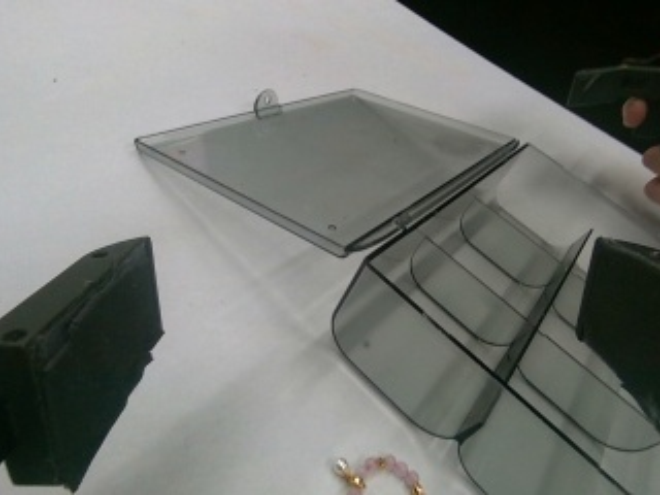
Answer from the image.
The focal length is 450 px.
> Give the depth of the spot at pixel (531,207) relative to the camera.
31.2 centimeters
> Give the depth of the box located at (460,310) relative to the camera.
21.2 centimeters
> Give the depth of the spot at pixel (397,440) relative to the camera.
15.6 centimeters
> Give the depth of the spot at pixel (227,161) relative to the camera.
22.8 centimeters
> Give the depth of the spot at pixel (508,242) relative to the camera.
27.0 centimeters
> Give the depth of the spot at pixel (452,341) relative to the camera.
13.5 centimeters
